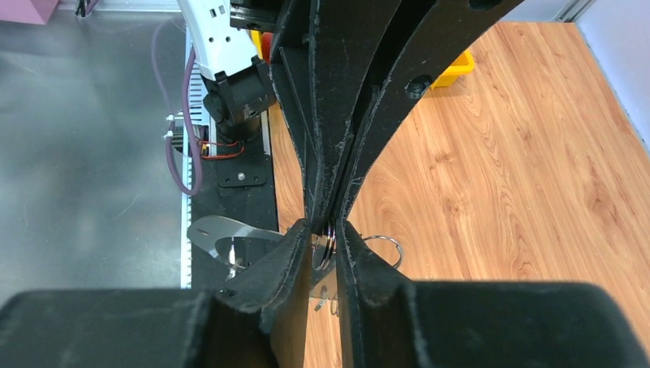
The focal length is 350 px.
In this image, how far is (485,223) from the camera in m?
0.548

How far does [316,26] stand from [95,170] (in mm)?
518

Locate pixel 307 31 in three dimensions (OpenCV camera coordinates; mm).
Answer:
(-6, -54, 122)

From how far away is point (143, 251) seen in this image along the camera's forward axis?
454 millimetres

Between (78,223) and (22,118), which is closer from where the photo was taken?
(78,223)

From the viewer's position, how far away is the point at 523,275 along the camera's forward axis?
1.714ft

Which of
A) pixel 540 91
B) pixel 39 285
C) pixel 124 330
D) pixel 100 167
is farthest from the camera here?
pixel 540 91

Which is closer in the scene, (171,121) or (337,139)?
(337,139)

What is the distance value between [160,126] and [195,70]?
0.117 metres

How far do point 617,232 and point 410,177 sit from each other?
1.199 ft

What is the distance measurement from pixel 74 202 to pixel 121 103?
0.167 meters

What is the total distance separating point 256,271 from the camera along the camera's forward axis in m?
0.089

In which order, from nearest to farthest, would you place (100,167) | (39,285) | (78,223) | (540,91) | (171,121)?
(39,285) → (78,223) → (100,167) → (171,121) → (540,91)

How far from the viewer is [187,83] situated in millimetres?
491

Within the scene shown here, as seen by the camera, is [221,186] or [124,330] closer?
[124,330]

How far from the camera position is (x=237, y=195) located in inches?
19.81

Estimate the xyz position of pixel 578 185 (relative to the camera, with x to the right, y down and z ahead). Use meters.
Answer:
(0.445, 0.002, 0.605)

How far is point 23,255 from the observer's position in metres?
0.431

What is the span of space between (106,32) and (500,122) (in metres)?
0.709

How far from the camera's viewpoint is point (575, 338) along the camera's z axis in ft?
0.101

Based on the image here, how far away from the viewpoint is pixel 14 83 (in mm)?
523

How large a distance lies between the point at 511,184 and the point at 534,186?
0.043 m

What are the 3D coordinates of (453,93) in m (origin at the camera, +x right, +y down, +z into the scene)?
(0.239, -0.168, 0.646)
